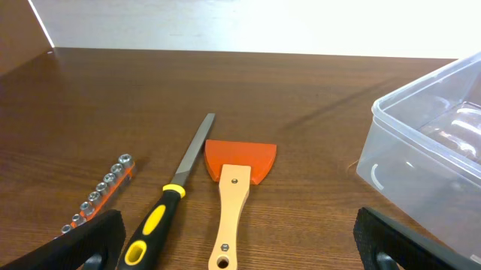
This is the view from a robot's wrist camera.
The gap from the gripper tips to the grey blade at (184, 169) is around 220 millimeters.
The horizontal offset in the image from the tool tip to the container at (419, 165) is 166 millimeters right.
The range from the camera to the container is 224 millimeters.
Right now, the orange-bladed scraper is 214 millimeters from the gripper tips.
